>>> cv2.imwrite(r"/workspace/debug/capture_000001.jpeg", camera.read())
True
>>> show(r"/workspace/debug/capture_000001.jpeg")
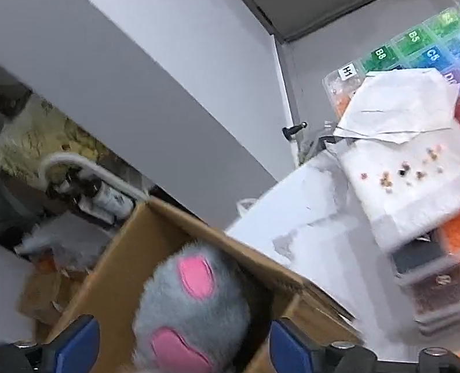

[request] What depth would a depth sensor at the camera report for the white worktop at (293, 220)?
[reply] 34.6 cm
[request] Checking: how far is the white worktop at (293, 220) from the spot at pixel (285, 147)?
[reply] 92.0 cm
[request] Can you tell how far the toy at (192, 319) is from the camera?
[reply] 23.7 cm
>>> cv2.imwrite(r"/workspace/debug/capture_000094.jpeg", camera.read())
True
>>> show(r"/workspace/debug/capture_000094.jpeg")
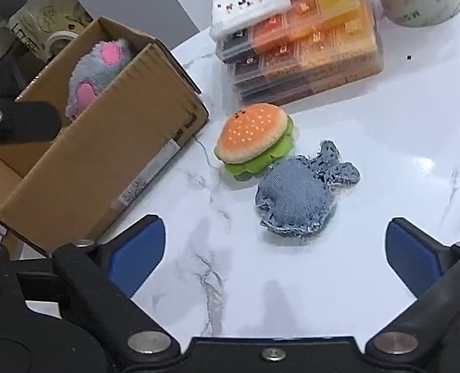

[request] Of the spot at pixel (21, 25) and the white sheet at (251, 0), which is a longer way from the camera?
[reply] the spot at pixel (21, 25)
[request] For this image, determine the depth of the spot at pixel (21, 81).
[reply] 170.6 cm
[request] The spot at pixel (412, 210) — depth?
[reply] 24.2 cm
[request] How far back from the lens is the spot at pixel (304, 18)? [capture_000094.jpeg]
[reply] 30.9 cm
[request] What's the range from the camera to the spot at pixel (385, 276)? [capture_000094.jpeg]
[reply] 23.0 cm
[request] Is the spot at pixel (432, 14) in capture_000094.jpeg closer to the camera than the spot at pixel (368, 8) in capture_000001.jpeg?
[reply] yes
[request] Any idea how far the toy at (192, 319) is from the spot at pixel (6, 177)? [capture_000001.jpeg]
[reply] 155.8 cm
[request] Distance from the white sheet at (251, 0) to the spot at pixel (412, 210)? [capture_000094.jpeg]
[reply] 22.9 cm
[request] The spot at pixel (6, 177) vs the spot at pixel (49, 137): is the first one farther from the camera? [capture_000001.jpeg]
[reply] yes
